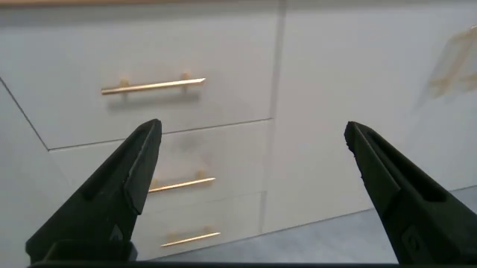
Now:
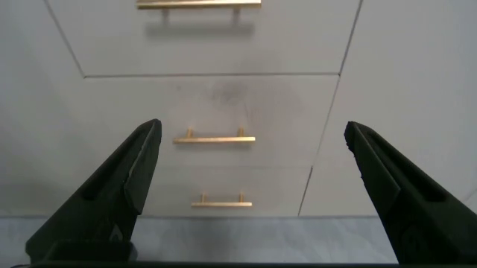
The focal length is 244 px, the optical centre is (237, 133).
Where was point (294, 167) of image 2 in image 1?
[248, 193]
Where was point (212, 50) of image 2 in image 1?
[168, 116]
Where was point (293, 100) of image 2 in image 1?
[238, 142]
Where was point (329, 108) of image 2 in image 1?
[267, 144]
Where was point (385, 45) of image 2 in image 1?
[296, 96]
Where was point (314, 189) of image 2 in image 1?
[269, 208]
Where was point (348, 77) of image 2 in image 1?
[275, 120]
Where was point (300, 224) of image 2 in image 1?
[264, 242]
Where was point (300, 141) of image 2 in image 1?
[249, 172]
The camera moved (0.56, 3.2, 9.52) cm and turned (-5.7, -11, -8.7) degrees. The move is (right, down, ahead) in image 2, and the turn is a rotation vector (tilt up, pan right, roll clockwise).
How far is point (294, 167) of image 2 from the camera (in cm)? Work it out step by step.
Match in image 1: (248, 193)
Lens distortion: small
With the camera's turn undone = (248, 193) rotated by (5.7, 11, 8.7) degrees = (288, 173)
Disparity in x = 288 − 294 = -6 px, too small to triangulate
Estimated depth ≈ 54.1 cm
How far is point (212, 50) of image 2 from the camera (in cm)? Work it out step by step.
Match in image 1: (168, 116)
Lens distortion: small
With the camera's turn undone = (168, 116) rotated by (5.7, 11, 8.7) degrees = (221, 86)
Disparity in y = 86 − 50 = 36 px
Pixels from centre = 86 − 133 = -47 px
Depth = (focal length × move down − pixels from centre × move ahead) ÷ disparity = (244 × 3.2 − (-47) × 9.52) ÷ 36 = (780.8 − (-447.44)) ÷ 36 = 1228.24 ÷ 36 = 34.1 cm
